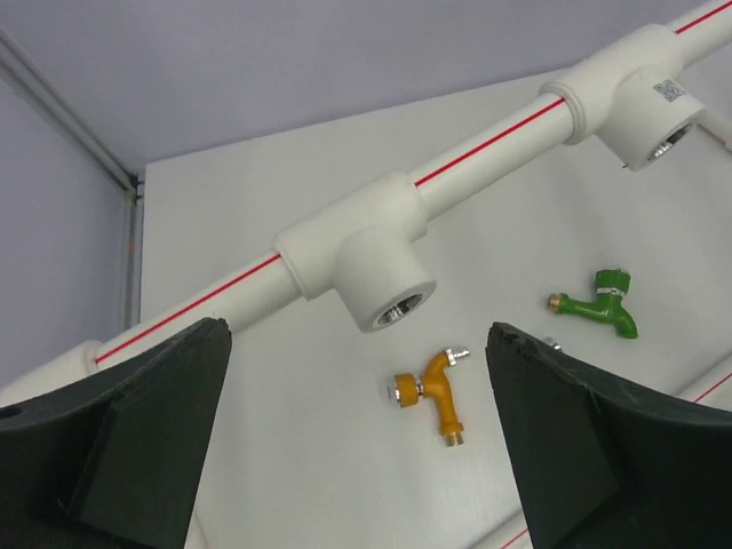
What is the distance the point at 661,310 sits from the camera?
1.793ft

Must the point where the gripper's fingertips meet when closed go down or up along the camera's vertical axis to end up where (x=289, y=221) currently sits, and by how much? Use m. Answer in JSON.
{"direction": "up", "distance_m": 0.100}

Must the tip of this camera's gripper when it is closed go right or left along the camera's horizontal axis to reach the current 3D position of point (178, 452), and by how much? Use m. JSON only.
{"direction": "left", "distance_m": 0.043}

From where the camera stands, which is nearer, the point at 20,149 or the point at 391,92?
the point at 20,149

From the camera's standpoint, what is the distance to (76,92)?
0.607m

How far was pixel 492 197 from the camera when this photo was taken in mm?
643

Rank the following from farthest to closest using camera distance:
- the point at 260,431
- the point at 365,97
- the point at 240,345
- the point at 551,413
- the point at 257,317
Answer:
the point at 365,97 > the point at 240,345 > the point at 260,431 > the point at 257,317 > the point at 551,413

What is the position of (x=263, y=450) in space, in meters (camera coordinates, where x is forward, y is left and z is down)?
(0.528, 0.122, 0.204)

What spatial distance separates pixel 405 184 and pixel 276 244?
6.0cm

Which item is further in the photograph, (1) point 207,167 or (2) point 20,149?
(1) point 207,167

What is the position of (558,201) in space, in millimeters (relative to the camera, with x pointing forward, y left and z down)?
(627, -268, -105)

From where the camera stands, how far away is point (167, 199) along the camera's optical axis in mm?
707

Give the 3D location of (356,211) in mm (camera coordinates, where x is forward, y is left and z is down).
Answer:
(187, 5, -27)

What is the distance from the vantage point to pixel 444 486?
1.611 feet

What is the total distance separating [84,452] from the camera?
0.072 m

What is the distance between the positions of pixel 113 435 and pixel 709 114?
816 millimetres

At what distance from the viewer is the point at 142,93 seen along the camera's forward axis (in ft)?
2.065

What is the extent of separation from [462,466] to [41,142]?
663mm

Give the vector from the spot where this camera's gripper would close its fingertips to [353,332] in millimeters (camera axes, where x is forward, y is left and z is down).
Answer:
(430, 14, 53)

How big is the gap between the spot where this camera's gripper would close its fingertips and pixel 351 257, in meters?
0.042

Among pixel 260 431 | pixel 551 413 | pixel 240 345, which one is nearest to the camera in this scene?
pixel 551 413

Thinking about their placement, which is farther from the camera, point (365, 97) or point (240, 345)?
point (365, 97)

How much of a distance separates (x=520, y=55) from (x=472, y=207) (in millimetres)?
274

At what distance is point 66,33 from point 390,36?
40.9 cm

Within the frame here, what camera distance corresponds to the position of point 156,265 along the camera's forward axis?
65.7 centimetres

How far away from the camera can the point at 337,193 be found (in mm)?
676

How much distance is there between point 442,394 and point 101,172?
2.021 feet
